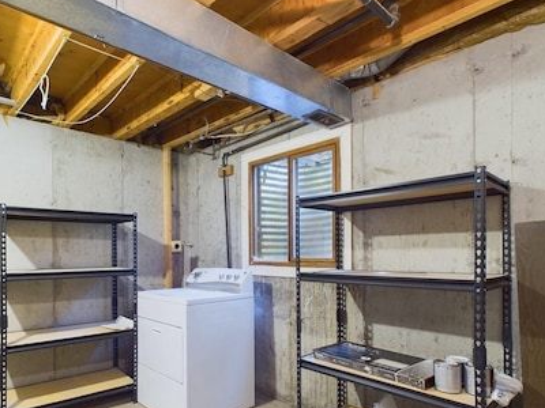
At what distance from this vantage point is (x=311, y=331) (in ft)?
8.93

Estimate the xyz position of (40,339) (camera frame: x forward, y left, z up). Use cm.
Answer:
(233, 169, -98)

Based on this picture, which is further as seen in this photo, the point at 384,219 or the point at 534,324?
the point at 384,219

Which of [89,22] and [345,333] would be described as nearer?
[89,22]

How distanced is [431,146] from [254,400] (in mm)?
2231

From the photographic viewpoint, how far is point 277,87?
2.07 meters

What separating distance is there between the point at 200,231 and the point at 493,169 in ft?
8.30

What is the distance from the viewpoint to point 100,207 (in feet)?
10.4

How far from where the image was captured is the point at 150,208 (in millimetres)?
3527

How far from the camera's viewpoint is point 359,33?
2310 mm

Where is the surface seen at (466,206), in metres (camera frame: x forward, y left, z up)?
(2.15, -1.04, -0.03)

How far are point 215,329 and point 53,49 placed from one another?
6.64 ft

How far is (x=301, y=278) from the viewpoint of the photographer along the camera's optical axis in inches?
88.2

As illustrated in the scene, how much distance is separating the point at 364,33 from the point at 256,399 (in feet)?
8.99

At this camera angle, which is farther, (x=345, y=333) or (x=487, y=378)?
(x=345, y=333)

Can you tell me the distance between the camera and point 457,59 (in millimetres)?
2269

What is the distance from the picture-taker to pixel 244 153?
3327 millimetres

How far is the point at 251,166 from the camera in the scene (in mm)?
3263

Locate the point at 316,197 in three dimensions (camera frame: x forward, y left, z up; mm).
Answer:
(2242, -244, 23)

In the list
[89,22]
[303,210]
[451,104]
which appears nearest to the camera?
[89,22]

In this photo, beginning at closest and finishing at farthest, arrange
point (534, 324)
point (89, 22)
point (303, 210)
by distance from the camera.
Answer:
1. point (89, 22)
2. point (534, 324)
3. point (303, 210)

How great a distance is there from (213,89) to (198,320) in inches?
61.2

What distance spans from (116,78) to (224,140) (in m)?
1.33
